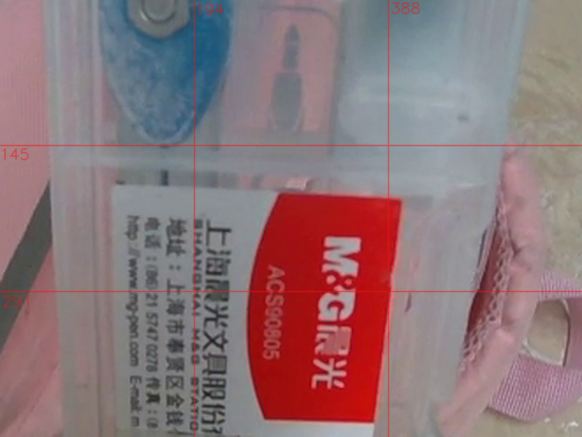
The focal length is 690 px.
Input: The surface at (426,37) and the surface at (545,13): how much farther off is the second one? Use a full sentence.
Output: The surface at (545,13) is more remote from the camera than the surface at (426,37) by 31.8 cm.
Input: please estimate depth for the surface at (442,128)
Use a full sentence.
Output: The picture puts the surface at (442,128) at a depth of 6.8 cm.
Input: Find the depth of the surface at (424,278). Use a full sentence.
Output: The camera is separated from the surface at (424,278) by 7.1 cm.
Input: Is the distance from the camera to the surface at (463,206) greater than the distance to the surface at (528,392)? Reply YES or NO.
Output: NO
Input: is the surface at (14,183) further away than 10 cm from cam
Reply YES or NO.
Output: YES
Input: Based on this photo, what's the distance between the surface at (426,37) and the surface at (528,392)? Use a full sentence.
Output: Taking depth into account, the surface at (426,37) and the surface at (528,392) are 25.1 cm apart.
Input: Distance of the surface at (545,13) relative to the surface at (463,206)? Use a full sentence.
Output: The direct distance between the surface at (463,206) and the surface at (545,13) works out to 35.3 cm.
